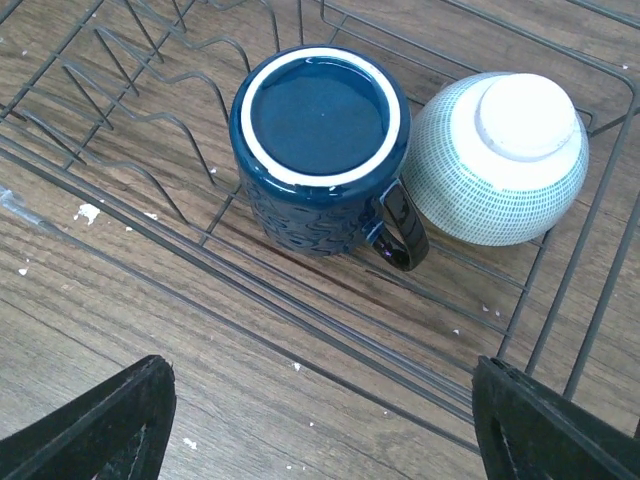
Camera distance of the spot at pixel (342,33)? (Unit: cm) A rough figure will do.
Its depth is about 31cm.
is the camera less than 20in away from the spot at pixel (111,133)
yep
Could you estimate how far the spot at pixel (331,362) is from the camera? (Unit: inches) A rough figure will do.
Around 10in.
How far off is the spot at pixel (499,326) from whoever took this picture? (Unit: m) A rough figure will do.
I'd estimate 0.25m.
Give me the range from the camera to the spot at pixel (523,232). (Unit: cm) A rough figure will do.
Close to 22cm.
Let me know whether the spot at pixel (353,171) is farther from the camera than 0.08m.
yep
